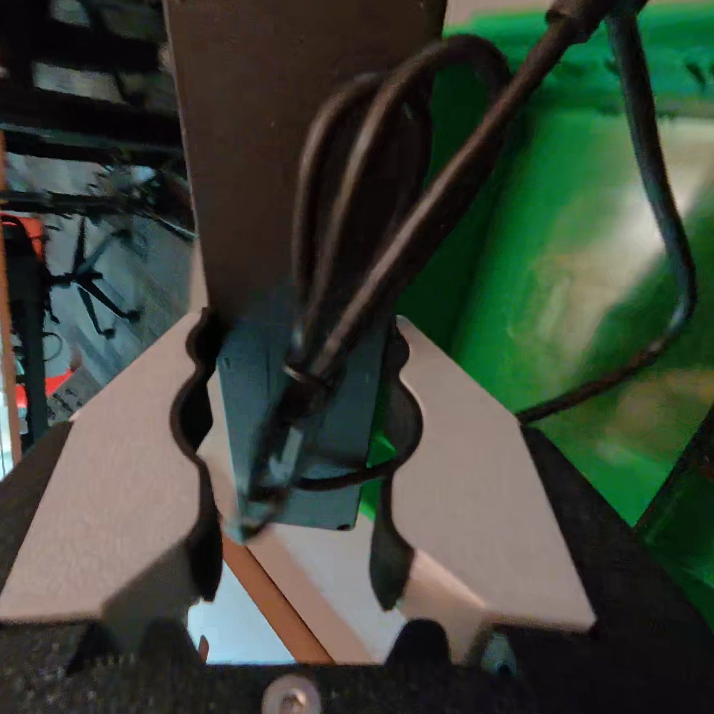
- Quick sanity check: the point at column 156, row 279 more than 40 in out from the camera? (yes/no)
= yes
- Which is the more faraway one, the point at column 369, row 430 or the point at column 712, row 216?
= point at column 712, row 216
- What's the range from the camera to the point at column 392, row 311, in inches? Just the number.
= 5.0
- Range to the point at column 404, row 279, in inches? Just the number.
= 4.0
